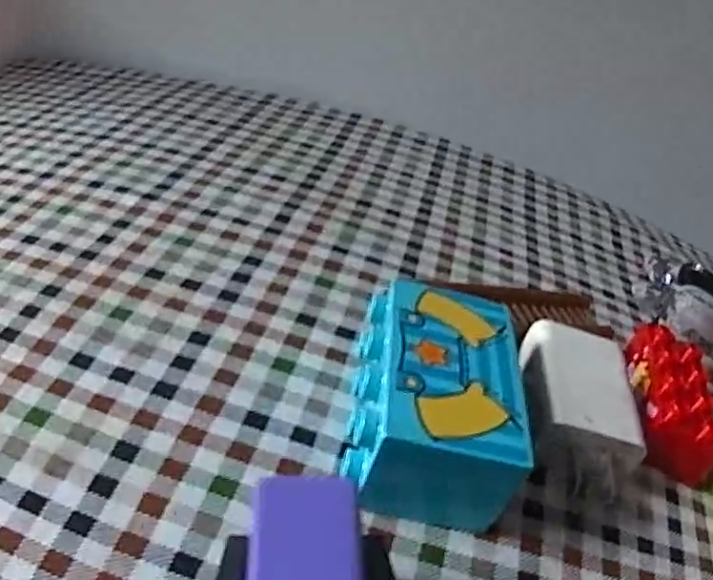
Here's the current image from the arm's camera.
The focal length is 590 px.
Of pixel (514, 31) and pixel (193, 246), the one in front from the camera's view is pixel (193, 246).
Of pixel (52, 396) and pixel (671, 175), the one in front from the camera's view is pixel (52, 396).
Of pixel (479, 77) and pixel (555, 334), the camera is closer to pixel (555, 334).
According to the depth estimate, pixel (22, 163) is 24.7 centimetres from the camera.
